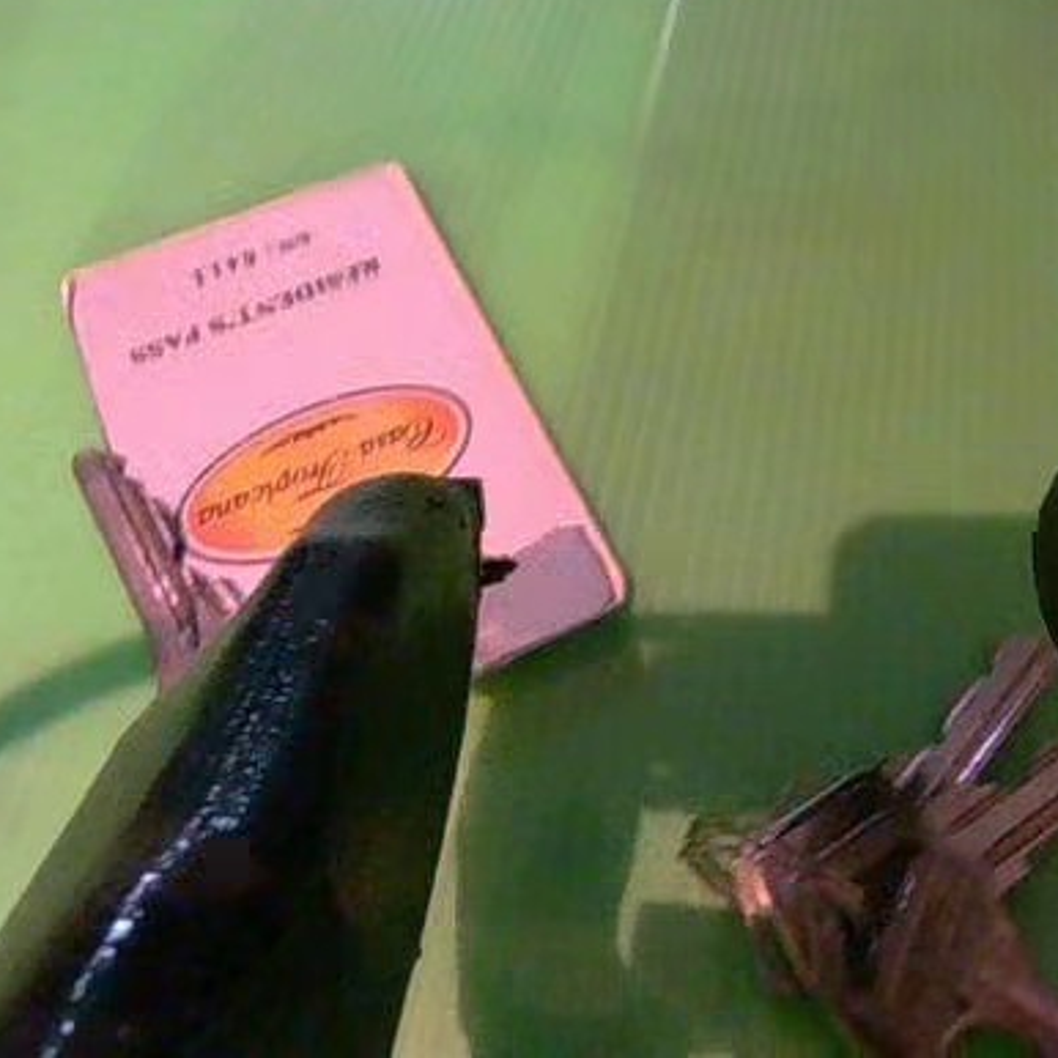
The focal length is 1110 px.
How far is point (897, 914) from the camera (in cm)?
12.4
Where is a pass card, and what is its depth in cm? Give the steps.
Location: (335, 461)
Endpoints: (171, 534), (504, 354)
Span in pixels = sqrt((504 - 171)**2 + (534 - 354)**2) = 379 px
Actual span ~ 5.0 cm
Distance from the camera = focal length * actual span / span in pixels = 1110 * 5.0 / 379 = 14.6 cm
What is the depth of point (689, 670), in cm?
14.0
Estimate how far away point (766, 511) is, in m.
0.15
